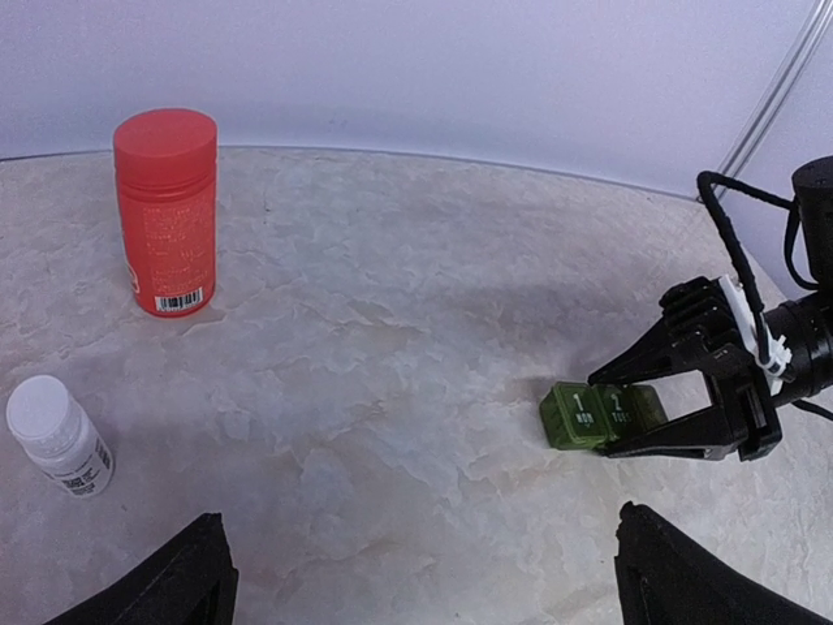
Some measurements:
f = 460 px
Are my fingertips within 37cm of the red cap? Reply YES or NO. YES
